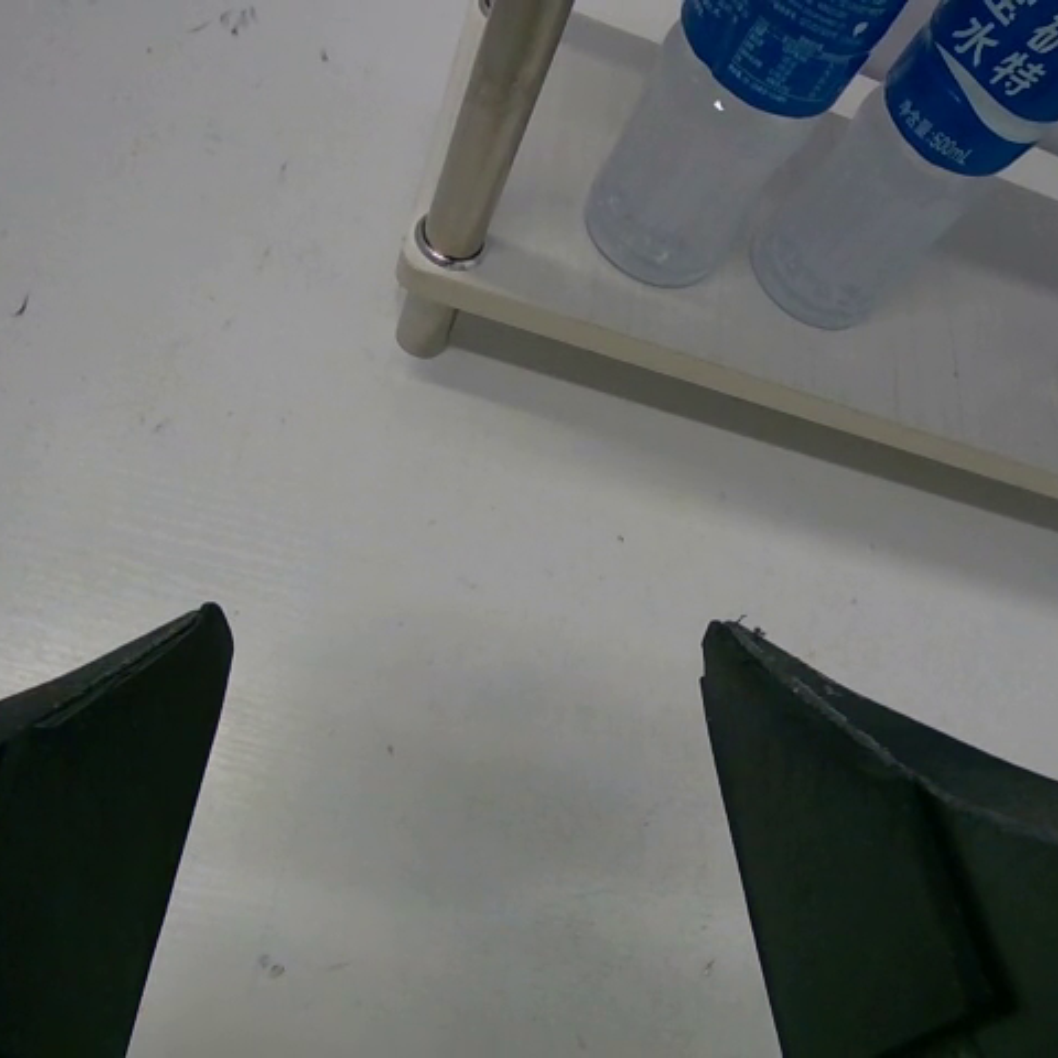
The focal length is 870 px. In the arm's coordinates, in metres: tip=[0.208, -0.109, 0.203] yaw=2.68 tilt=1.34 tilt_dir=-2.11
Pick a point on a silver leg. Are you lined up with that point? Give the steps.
Silver leg: at (523, 34)
Spot straight below the gripper: (319, 797)
Error right in the picture ≈ 0.020 m
Error up in the picture ≈ 0.204 m
Picture right, in the arm's axes = (cos(yaw), sin(yaw)) = (cos(2.68), sin(2.68)) = (-0.895, 0.445)
Picture up, in the arm's axes = (-sin(yaw), cos(yaw)) = (-0.445, -0.895)
Move = error right × picture right + error up × picture up = 0.020 × (-0.895, 0.445) + 0.204 × (-0.445, -0.895) = (-0.109, -0.174) m
Goal = tip + move = (0.208, -0.109) + (-0.109, -0.174) = (0.099, -0.283) m
Length of the move = √((-0.109)² + (-0.174)²) = 0.205 m
Lined up (within 0.02 m)? 0.205 ≥ 0.02, so no
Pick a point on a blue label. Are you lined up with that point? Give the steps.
Blue label: at (787, 56)
Spot straight below the gripper: (319, 797)
Error right in the picture ≈ 0.106 m
Error up in the picture ≈ 0.212 m
Picture right, in the arm's axes = (cos(yaw), sin(yaw)) = (cos(2.68), sin(2.68)) = (-0.895, 0.445)
Picture up, in the arm's axes = (-sin(yaw), cos(yaw)) = (-0.445, -0.895)
Move = error right × picture right + error up × picture up = 0.106 × (-0.895, 0.445) + 0.212 × (-0.445, -0.895) = (-0.189, -0.143) m
Goal = tip + move = (0.208, -0.109) + (-0.189, -0.143) = (0.019, -0.252) m
Length of the move = √((-0.189)² + (-0.143)²) = 0.237 m
Lined up (within 0.02 m)? 0.237 ≥ 0.02, so no
